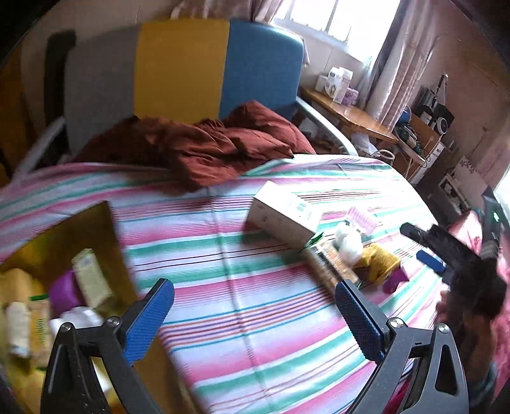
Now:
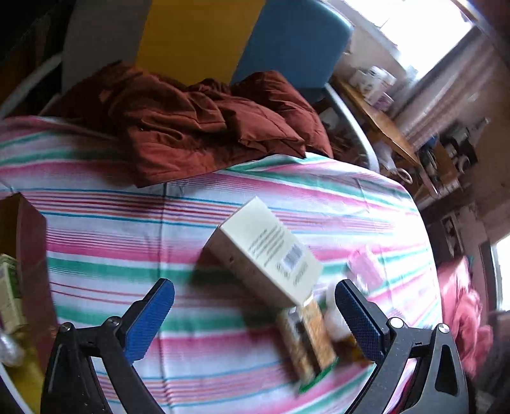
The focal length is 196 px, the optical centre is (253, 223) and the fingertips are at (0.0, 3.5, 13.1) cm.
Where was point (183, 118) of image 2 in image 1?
[210, 147]
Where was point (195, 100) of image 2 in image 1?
[212, 134]
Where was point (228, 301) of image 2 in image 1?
[269, 249]
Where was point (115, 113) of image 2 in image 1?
[165, 149]
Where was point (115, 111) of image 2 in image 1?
[164, 148]
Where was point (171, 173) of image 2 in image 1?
[213, 179]
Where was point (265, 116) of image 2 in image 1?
[259, 136]
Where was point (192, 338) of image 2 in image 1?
[251, 277]
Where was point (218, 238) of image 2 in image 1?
[253, 206]
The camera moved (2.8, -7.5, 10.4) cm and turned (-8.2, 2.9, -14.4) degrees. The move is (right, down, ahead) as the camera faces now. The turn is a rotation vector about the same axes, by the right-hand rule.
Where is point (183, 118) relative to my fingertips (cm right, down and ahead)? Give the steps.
In image 1: (210, 147)
Lens distortion: too large to triangulate
Estimated depth ≈ 18.5 cm
Right of the camera ≈ -7.8 cm
Down from the camera ≈ -11.6 cm
Offset = (right, down, depth) − fingertips = (-7.8, -11.6, 18.5) − (0.0, 3.5, 13.1) = (-7.8, -15.1, 5.4) cm
Between the fingers? no
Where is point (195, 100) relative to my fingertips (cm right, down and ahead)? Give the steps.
In image 1: (212, 134)
Lens distortion: too large to triangulate
Estimated depth ≈ 20.3 cm
Right of the camera ≈ -7.3 cm
Down from the camera ≈ -15.4 cm
Offset = (right, down, depth) − fingertips = (-7.3, -15.4, 20.3) − (0.0, 3.5, 13.1) = (-7.3, -18.9, 7.2) cm
Between the fingers? no
